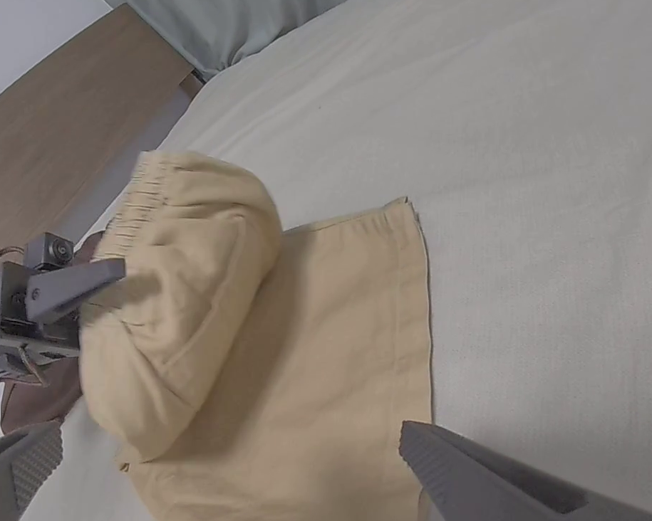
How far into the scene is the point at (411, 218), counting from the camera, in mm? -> 283
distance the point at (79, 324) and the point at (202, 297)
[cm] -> 8.1
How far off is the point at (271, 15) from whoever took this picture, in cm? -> 108.8
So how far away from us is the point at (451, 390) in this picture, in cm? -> 20.4
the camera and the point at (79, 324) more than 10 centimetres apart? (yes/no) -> Yes.
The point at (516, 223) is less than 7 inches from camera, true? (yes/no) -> No.
